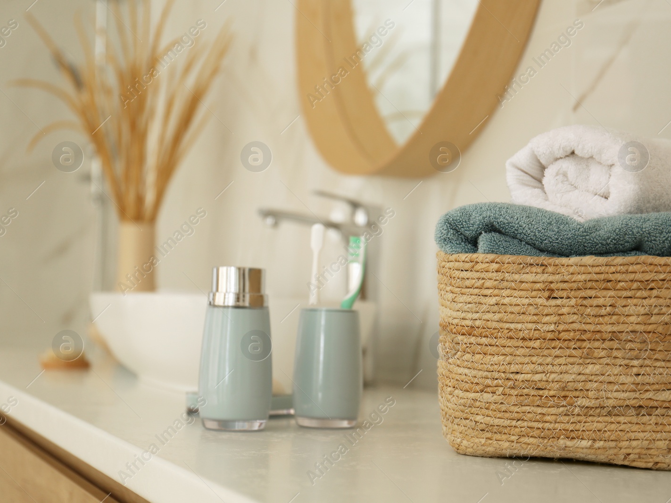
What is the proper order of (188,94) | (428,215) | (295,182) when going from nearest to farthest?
(428,215), (295,182), (188,94)

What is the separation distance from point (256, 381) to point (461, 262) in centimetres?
25

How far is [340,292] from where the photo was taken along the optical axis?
3.73 ft

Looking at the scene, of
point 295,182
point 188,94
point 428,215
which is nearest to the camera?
point 428,215

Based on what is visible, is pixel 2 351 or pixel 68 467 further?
pixel 2 351

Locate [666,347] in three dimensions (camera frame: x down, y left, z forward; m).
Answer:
(0.07, -0.24, 0.46)

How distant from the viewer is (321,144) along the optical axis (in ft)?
3.88

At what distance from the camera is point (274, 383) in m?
0.77

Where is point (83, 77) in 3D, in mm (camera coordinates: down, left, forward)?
(-448, 648, 1656)

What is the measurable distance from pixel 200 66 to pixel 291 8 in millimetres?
458

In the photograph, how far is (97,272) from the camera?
74.7 inches

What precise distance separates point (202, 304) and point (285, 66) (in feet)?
2.29

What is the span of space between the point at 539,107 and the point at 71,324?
5.43 feet

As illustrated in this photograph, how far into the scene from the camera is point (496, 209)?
495 mm

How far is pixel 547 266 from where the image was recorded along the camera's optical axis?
48 centimetres

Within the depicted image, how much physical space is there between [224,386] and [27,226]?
1496 millimetres

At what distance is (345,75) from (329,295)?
40cm

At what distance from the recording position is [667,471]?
49 cm

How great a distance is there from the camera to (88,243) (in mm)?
2065

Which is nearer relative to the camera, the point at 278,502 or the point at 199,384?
the point at 278,502

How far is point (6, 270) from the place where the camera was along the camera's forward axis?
1850mm

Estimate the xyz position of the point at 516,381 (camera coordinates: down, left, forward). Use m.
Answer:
(0.10, -0.14, 0.49)

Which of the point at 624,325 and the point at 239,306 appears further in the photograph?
the point at 239,306
